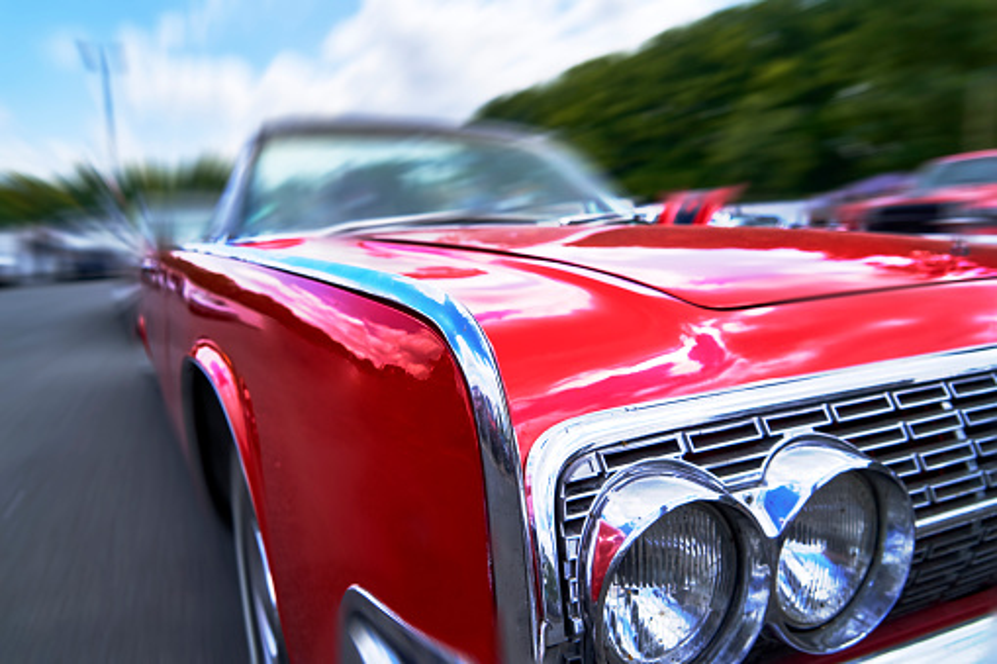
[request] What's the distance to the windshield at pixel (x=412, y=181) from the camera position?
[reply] 3.97 m
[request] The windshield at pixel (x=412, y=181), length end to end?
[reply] 1.30 m
